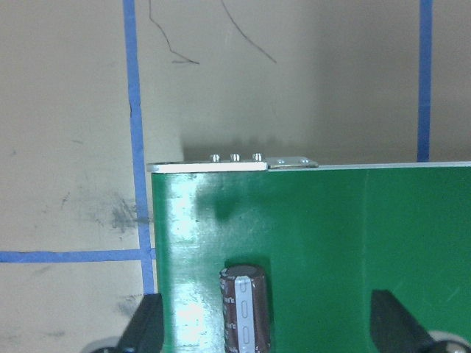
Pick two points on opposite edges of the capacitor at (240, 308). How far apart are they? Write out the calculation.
Actual size ≈ 3.1 cm
Endpoints: (223, 310), (268, 307)
Size in pixels = √((268 - 223)² + (310 - 307)²) = 45 px
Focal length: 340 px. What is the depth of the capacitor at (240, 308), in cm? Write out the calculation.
Depth = focal length × actual size / size in pixels = 340 × 3.1 / 45 = 23.4 cm
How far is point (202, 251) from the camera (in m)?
0.235
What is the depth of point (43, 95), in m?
0.297
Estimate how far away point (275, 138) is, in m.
0.292
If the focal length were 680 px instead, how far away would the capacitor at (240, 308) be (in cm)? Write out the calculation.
Depth = focal length × actual size / size in pixels = 680 × 3.1 / 45 = 46.8 cm
